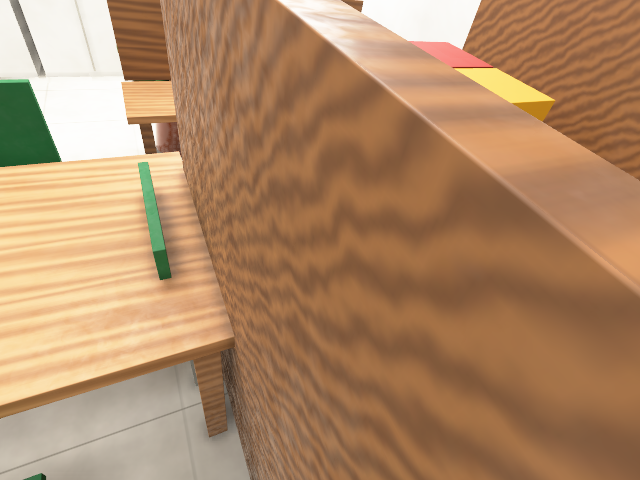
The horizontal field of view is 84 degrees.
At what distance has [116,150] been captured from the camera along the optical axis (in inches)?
100.25

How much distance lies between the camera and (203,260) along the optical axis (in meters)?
1.016

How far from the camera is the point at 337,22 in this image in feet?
0.768

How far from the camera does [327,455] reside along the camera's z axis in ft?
1.164

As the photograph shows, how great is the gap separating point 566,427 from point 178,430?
4.985 feet

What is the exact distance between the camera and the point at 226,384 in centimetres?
138.9

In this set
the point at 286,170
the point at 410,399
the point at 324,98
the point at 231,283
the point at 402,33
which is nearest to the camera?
the point at 410,399

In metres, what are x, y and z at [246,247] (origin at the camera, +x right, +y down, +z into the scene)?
(-0.108, 0.011, 0.525)

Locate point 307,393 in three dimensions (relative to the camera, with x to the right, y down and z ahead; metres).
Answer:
(-0.013, 0.162, 0.378)

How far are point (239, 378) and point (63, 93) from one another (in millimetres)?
3261

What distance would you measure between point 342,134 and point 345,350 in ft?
0.503

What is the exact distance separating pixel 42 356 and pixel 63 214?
0.473 m

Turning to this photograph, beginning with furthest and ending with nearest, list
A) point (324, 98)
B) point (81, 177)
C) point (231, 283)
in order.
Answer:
point (81, 177) → point (231, 283) → point (324, 98)

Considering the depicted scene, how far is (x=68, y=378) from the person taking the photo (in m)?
0.740

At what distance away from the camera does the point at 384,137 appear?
17.2cm

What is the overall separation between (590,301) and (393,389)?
135 mm

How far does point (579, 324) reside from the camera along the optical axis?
0.104m

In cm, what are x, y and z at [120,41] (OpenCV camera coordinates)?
(-109.5, -109.0, 196.8)

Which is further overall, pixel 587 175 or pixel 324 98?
pixel 324 98

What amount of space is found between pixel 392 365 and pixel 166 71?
95.97 inches

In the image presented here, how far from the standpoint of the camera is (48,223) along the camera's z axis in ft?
3.381

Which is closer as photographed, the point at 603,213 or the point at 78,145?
the point at 603,213
